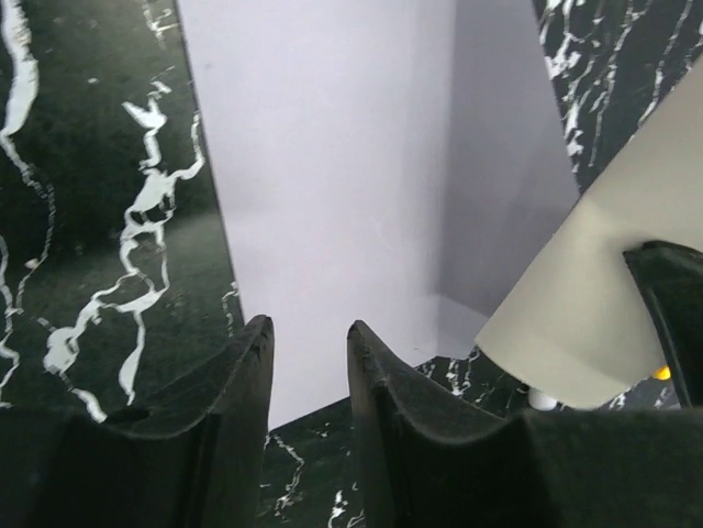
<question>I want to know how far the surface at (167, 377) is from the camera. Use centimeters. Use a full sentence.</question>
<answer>The surface at (167, 377) sits 20.4 centimeters from the camera.</answer>
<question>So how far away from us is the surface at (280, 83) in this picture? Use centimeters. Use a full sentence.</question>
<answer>In this image, the depth of the surface at (280, 83) is roughly 17.3 centimeters.</answer>
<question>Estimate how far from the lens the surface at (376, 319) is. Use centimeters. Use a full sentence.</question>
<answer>The surface at (376, 319) appears at a camera distance of 25.4 centimeters.</answer>
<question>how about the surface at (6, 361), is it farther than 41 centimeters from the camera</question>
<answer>No</answer>
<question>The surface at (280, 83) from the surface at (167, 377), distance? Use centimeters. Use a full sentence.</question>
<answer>The surface at (280, 83) and the surface at (167, 377) are 13.3 centimeters apart.</answer>
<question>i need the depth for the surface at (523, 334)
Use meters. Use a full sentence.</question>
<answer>The surface at (523, 334) has a depth from the camera of 0.206 meters.</answer>
